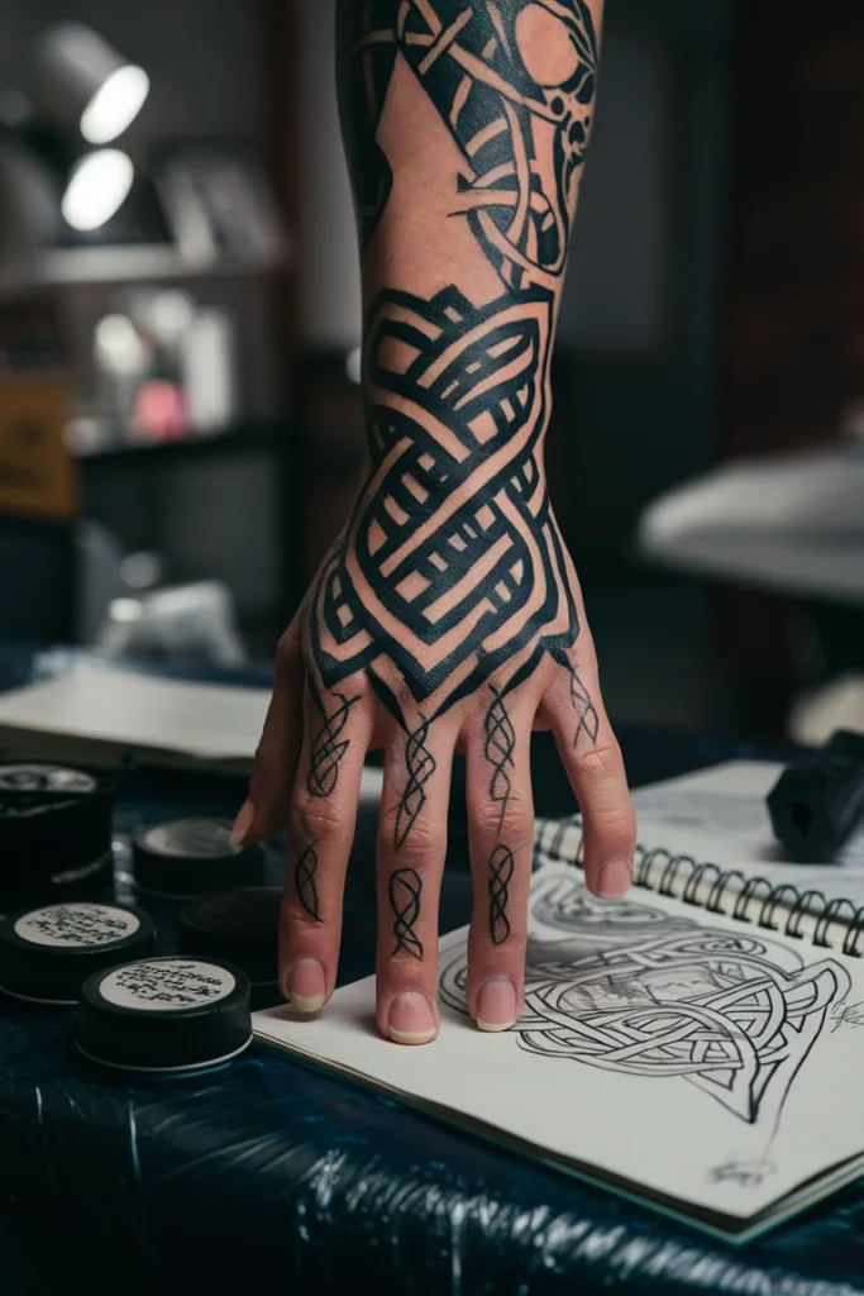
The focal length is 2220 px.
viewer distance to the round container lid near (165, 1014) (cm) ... 82.7
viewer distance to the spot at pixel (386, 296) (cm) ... 95.1
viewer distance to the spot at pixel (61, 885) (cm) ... 99.2
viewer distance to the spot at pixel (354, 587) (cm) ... 91.2
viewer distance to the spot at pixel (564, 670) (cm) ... 90.4
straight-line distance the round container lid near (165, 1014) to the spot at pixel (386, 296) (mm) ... 323
